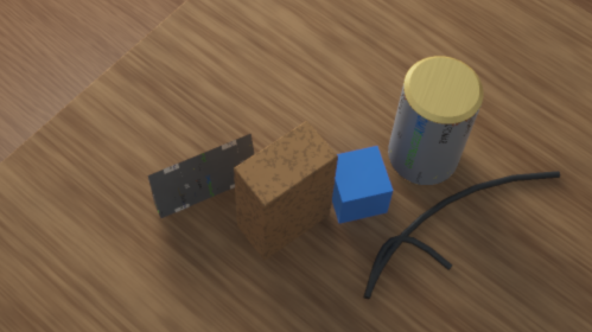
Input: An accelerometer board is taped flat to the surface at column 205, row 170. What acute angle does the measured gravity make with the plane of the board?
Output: 15°
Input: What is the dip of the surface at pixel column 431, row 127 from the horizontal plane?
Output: 89°
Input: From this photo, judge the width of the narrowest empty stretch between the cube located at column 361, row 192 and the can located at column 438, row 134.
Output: 0.017 meters
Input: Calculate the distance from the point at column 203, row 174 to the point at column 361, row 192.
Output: 0.139 meters
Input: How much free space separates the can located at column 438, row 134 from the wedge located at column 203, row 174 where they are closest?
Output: 0.122 meters
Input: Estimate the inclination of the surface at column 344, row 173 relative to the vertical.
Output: 90°
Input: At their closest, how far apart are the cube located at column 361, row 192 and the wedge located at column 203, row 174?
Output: 0.061 meters
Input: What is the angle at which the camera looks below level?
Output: 63°
